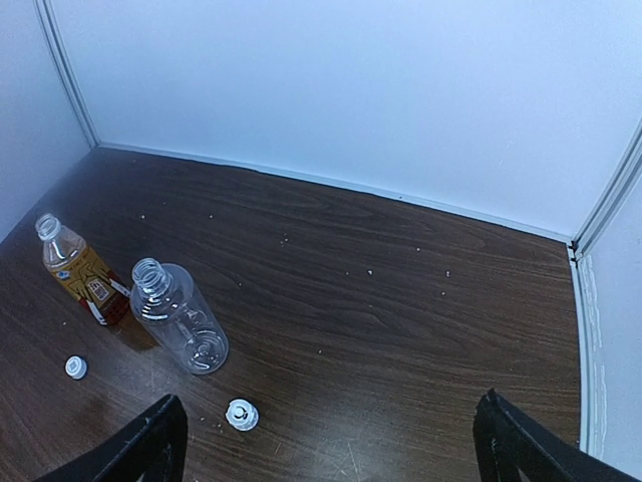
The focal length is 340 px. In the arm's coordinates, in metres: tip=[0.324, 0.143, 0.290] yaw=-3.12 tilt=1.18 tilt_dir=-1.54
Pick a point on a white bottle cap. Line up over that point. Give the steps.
White bottle cap: pixel (242, 416)
Going straight down, the gripper lands at: (337, 477)
Offset right in the image ≈ -0.099 m
Offset up in the image ≈ 0.062 m
Image right, in the arm's axes = (cos(yaw), sin(yaw)) = (cos(-3.12), sin(-3.12)) = (-1.000, -0.022)
Image up, in the arm's axes = (-sin(yaw), cos(yaw)) = (0.022, -1.000)
Move = offset right * image right + offset up * image up = -0.099 * (-1.000, -0.022) + 0.062 * (0.022, -1.000) = (0.100, -0.060) m
Target = tip + move = (0.324, 0.143) + (0.100, -0.060) = (0.424, 0.083) m
Length of the move = sqrt(0.100^2 + (-0.060)^2) = 0.117 m
Lined up already (within 0.02 m)? 0.117 >= 0.02, so no
